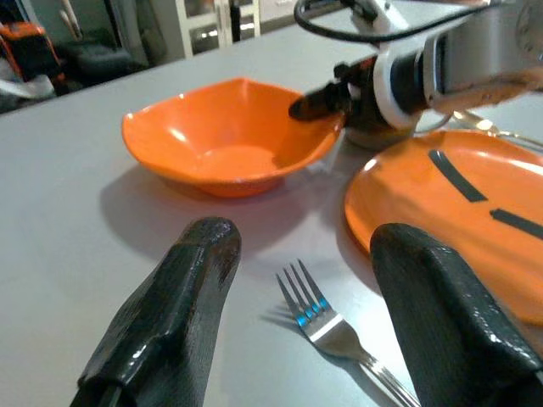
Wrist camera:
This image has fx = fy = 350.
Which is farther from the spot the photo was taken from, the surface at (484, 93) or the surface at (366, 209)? the surface at (366, 209)
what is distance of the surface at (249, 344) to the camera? 8.1 inches
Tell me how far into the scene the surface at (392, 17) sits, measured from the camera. 11.8 inches
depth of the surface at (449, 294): 2.5 inches
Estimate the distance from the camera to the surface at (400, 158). 13.8 inches
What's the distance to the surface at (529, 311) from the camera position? 8.3 inches
